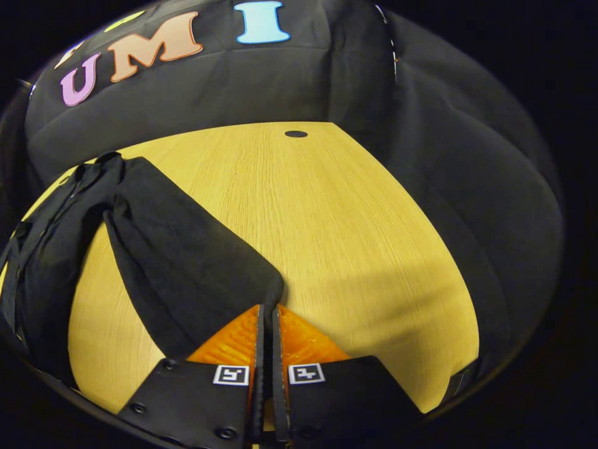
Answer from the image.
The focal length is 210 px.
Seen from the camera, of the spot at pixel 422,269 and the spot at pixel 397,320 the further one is the spot at pixel 422,269.
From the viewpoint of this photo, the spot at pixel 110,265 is sixteen centimetres away.
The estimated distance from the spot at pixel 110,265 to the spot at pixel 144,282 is seven centimetres.
